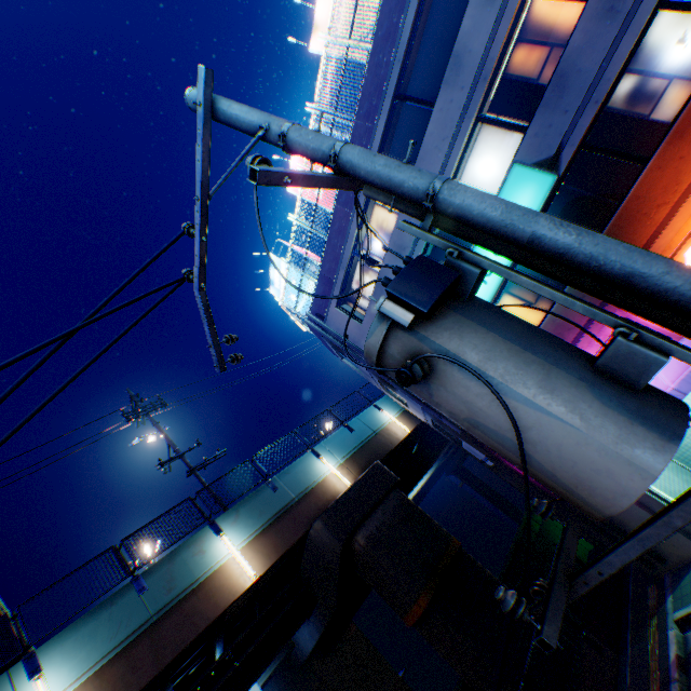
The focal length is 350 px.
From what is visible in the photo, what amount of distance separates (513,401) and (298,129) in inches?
95.2

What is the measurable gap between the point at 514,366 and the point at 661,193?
988 centimetres

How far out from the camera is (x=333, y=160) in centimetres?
245

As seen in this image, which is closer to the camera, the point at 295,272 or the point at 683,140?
the point at 683,140

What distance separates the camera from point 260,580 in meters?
12.2

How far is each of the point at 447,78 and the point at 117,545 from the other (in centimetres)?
1776

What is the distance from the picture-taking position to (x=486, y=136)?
35.0ft

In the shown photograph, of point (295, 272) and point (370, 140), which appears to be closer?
point (370, 140)

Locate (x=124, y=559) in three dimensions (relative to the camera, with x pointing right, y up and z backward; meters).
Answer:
(-6.91, -6.71, -10.81)

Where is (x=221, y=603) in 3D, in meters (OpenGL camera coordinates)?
(-3.78, -7.87, -10.55)

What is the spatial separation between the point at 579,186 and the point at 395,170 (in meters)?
10.3

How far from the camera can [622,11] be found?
7.77 metres

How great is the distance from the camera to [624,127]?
875 centimetres

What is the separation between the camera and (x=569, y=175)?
9711mm

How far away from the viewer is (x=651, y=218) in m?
8.45

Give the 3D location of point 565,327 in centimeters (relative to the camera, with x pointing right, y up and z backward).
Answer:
(654, 53, -1029)

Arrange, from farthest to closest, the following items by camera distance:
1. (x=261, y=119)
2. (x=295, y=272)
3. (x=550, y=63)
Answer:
(x=295, y=272) → (x=550, y=63) → (x=261, y=119)

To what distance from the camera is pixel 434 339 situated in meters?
2.07

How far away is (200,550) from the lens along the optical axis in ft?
37.8

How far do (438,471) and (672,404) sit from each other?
45.4 meters

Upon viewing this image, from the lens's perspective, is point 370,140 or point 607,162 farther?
point 370,140

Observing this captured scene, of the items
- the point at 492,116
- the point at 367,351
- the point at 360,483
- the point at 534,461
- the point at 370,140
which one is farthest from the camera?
the point at 360,483

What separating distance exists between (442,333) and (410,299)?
0.28 meters
